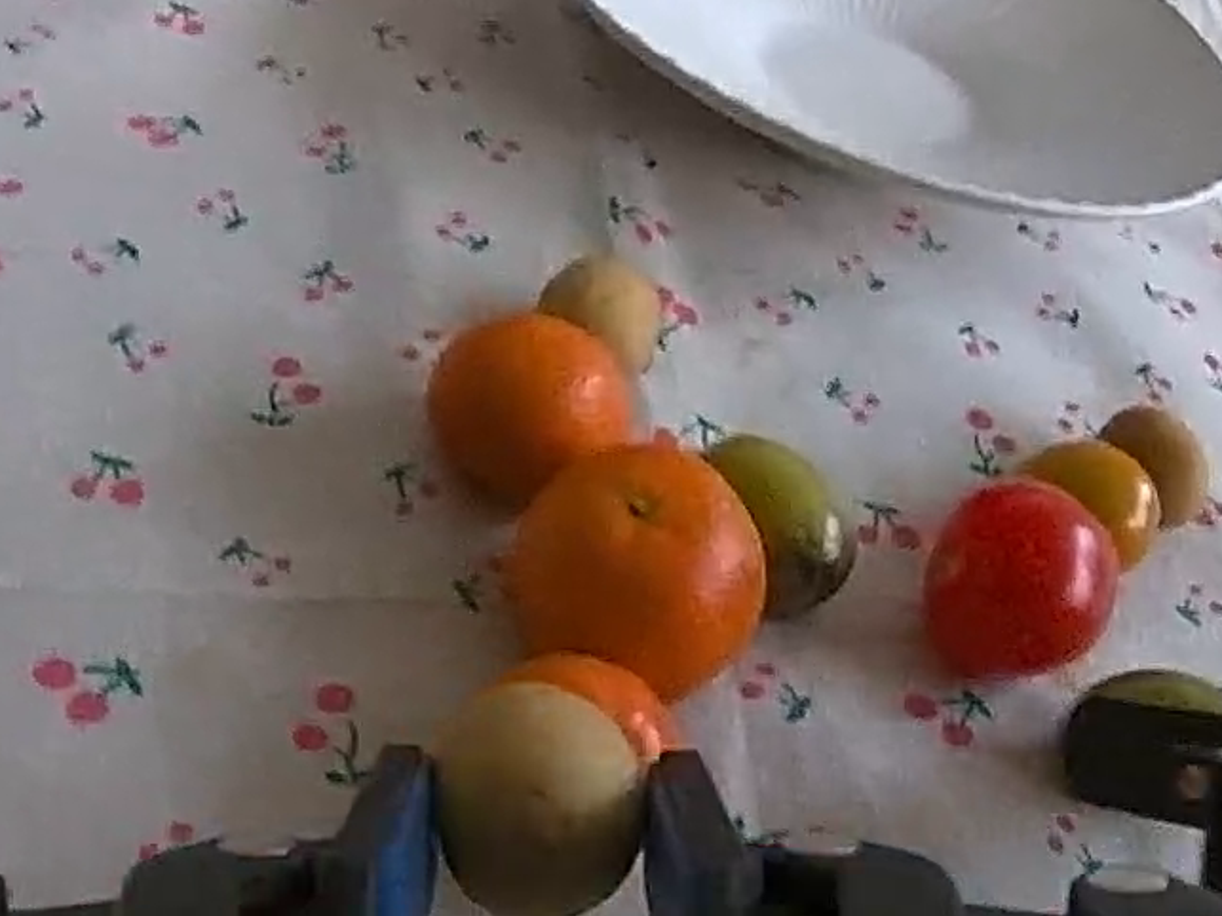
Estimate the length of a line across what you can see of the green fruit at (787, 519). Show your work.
Physical size: about 3.4 cm
Opposite edges: (756, 436), (820, 605)
Apparent size = sqrt((820 - 756)^2 + (605 - 436)^2) = 181 px
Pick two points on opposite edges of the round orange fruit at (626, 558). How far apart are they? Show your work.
Physical size: about 4.3 cm
Opposite edges: (519, 522), (763, 606)
Apparent size = sqrt((763 - 519)^2 + (606 - 522)^2) = 258 px
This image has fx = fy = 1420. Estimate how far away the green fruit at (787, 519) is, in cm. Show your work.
Distance = focal length * physical size / apparent size = 1420 * 3.4 / 181 = 26.7 cm
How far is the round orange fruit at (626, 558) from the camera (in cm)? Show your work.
Distance = focal length * physical size / apparent size = 1420 * 4.3 / 258 = 23.7 cm
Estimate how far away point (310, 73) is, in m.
0.357
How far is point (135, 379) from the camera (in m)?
0.275
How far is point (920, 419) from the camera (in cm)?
31.2
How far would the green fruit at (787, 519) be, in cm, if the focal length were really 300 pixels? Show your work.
Distance = focal length * physical size / apparent size = 300 * 3.4 / 181 = 5.6 cm
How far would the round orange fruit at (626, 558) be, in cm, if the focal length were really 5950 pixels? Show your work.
Distance = focal length * physical size / apparent size = 5950 * 4.3 / 258 = 99.2 cm
